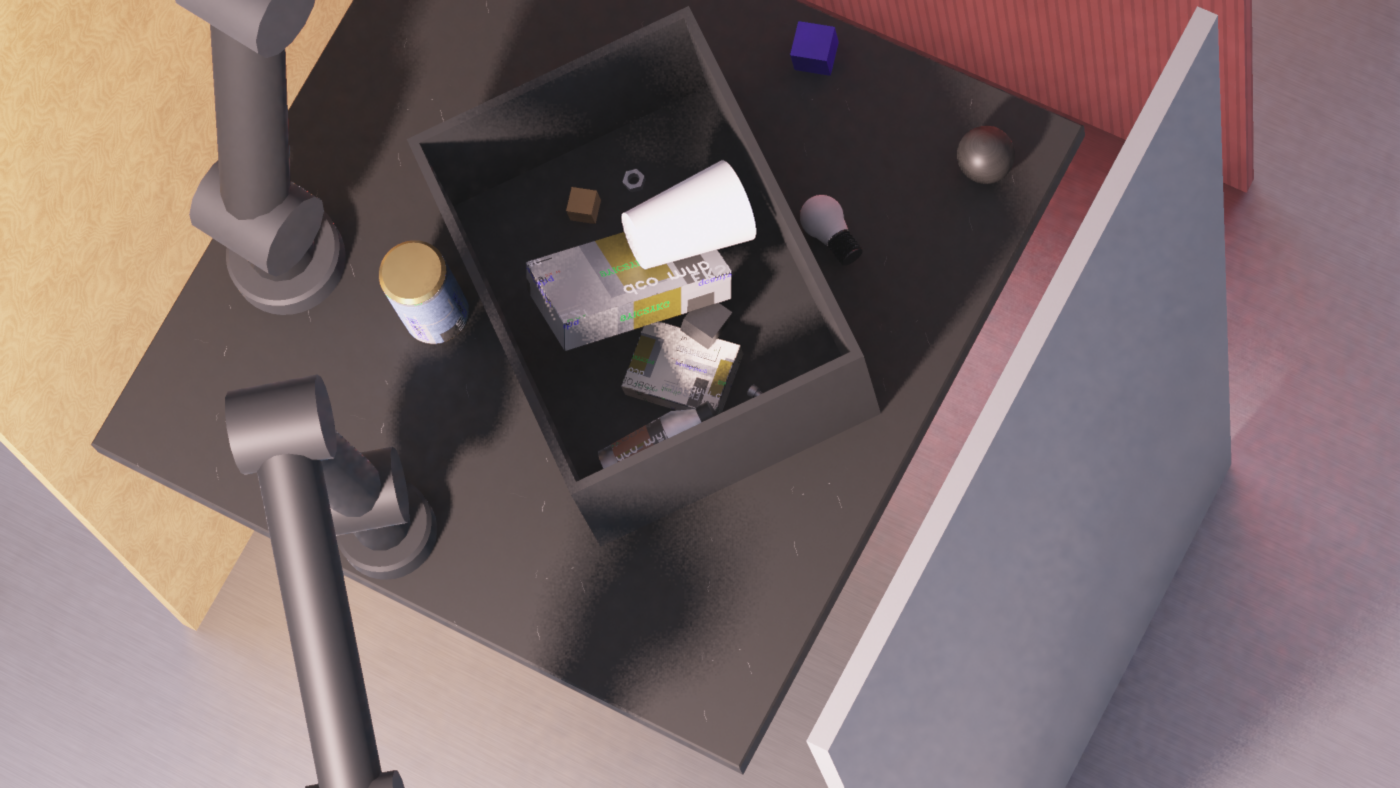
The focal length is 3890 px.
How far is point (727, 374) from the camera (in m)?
3.761
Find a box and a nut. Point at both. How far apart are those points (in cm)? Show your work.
Box: at (619, 289), depth: about 370.3 cm
Nut: at (631, 175), depth: about 386.6 cm
Difference in the image plane: about 11.8 cm
Depth difference = 386.6 - 370.3 = 16.3 cm
Straight-line distance = sqrt(difference in the image plane^2 + depth difference^2) = sqrt(11.8^2 + 16.3^2) = 20.1 cm
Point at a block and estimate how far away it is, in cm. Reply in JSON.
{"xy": [706, 324], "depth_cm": 374.4}
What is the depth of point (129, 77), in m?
3.958
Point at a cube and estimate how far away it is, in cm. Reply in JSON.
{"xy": [814, 48], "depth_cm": 385.2}
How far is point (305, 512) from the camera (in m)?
3.320
